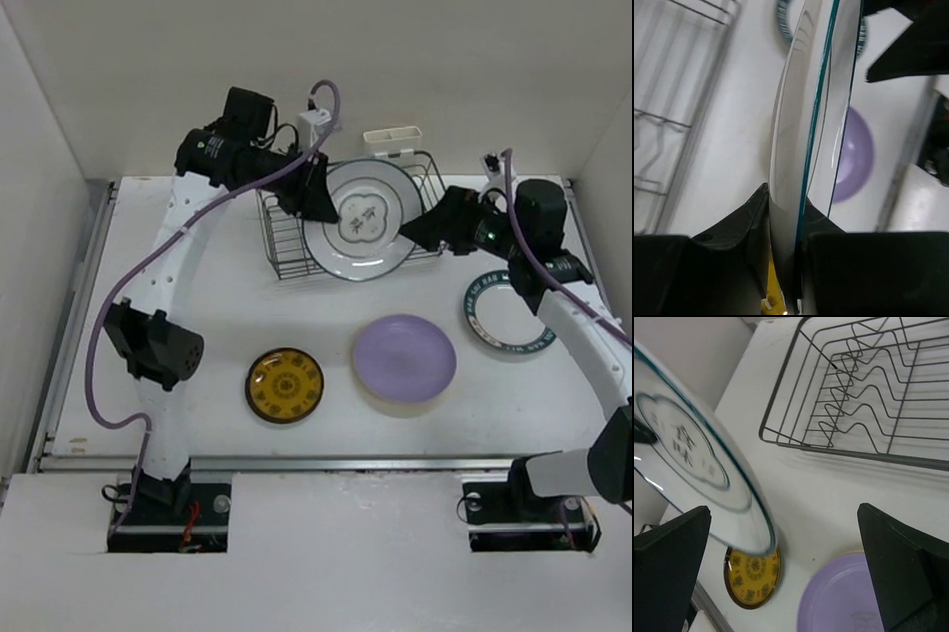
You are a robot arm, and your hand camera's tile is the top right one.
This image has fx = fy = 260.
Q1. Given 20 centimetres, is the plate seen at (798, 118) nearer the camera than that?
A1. Yes

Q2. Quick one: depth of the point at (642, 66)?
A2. ~40.5 centimetres

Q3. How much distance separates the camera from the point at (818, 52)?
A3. ~8.9 centimetres

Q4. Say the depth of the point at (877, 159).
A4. ~54.9 centimetres

